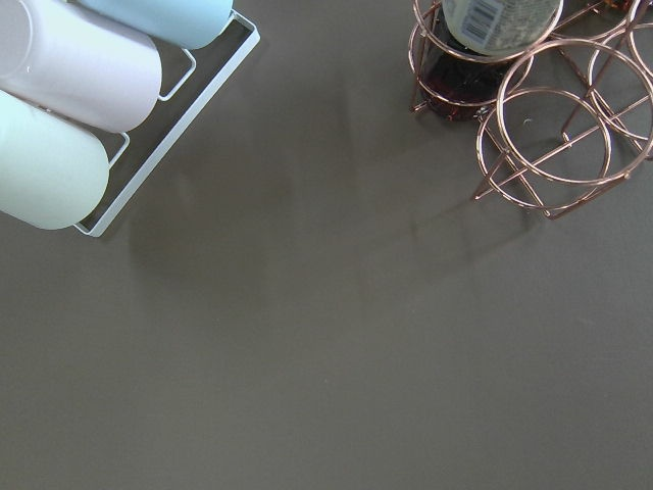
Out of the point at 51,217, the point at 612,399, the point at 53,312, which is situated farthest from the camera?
the point at 53,312

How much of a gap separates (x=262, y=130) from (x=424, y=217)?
0.156 meters

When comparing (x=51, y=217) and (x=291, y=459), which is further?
(x=291, y=459)

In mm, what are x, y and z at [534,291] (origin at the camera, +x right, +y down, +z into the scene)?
(158, 33, 363)

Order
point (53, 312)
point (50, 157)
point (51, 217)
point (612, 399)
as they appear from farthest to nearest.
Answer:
point (53, 312) → point (612, 399) → point (51, 217) → point (50, 157)

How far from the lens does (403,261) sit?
0.376m

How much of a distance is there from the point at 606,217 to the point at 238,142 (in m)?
0.302

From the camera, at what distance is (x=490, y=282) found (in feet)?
1.204

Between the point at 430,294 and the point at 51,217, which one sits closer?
the point at 51,217

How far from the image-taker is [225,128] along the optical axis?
16.15 inches

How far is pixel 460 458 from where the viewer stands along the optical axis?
350 mm

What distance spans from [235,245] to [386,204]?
12.9 cm

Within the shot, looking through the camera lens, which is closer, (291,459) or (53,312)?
(291,459)

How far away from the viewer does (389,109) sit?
39.7 centimetres

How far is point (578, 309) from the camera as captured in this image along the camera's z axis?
0.357m

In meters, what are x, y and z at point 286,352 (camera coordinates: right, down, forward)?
(-0.032, 0.083, 0.375)

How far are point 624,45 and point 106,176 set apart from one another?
412 mm

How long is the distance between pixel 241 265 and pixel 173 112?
0.149 meters

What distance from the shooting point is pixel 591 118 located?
37.8 centimetres

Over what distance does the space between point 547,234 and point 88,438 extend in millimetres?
399

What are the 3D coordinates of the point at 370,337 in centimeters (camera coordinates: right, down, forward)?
(3.4, 7.0, 37.0)

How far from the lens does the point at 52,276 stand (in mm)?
405

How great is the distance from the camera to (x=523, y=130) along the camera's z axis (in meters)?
0.383
